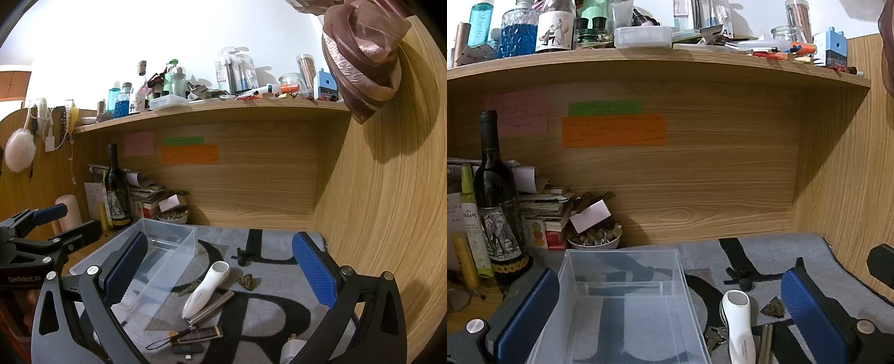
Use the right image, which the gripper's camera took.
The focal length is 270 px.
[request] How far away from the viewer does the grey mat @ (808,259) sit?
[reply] 46.1cm
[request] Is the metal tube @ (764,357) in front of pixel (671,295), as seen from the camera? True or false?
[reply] true
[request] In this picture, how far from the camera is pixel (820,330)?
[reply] 6.9cm
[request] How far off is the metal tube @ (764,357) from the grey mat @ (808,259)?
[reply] 27.6cm
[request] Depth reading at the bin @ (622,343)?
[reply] 28.2cm
